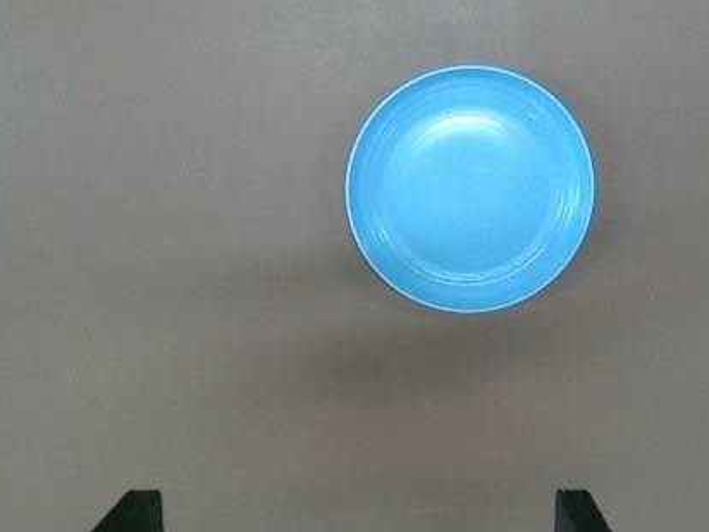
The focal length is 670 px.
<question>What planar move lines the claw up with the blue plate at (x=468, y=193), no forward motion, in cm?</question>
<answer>6.4 centimeters right, 7.6 centimeters up</answer>
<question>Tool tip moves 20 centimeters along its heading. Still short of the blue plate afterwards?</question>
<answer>yes</answer>
